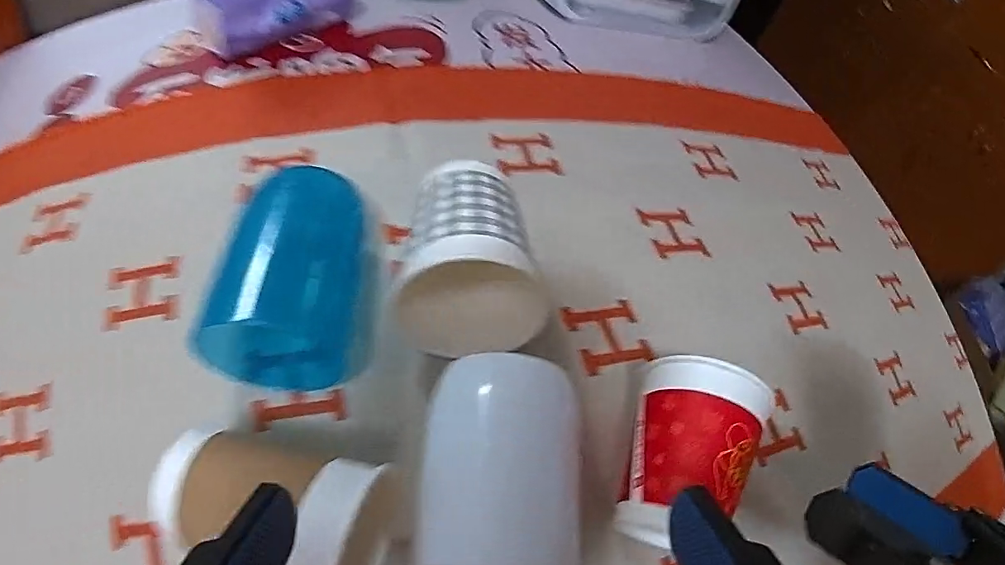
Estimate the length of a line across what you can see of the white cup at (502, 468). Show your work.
Real span ~ 6.1 cm
Endpoints: (422, 461), (578, 475)
Apparent span = sqrt((578 - 422)**2 + (475 - 461)**2) = 157 px
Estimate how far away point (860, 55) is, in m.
1.16
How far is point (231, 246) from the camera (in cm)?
20.6
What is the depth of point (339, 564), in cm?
14.7
